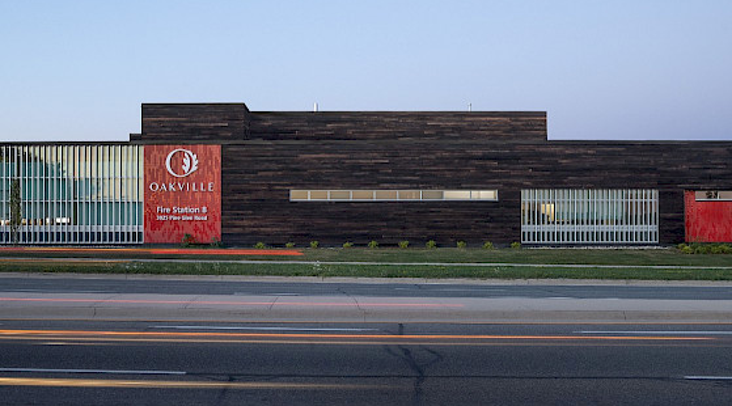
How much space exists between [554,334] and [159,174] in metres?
30.9

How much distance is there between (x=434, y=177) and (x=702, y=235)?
14941mm

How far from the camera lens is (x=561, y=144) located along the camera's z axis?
4030 centimetres

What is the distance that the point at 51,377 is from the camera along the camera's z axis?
352 inches

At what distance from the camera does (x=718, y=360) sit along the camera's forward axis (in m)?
10.8

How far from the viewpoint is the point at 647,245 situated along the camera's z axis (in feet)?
133

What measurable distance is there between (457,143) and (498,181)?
3.06m

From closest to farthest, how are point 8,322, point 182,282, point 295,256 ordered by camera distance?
point 8,322 < point 182,282 < point 295,256

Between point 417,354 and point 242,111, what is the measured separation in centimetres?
3387

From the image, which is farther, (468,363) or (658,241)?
(658,241)

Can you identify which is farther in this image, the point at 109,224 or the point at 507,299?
the point at 109,224

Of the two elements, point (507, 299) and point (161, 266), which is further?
point (161, 266)

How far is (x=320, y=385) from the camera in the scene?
890cm

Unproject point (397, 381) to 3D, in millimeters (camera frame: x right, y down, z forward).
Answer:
(381, 2195, 9135)

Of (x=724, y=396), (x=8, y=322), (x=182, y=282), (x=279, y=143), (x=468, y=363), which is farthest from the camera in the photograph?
(x=279, y=143)

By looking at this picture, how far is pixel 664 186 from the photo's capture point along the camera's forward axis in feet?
134

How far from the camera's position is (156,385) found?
867cm

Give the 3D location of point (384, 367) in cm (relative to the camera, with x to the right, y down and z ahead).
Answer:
(24, 221, 997)

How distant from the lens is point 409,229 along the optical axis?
39.6m

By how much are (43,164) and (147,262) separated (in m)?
16.5

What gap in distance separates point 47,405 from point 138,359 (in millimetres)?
2385

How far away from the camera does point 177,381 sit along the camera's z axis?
888cm

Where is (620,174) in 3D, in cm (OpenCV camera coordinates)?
(1373, -153, 4057)
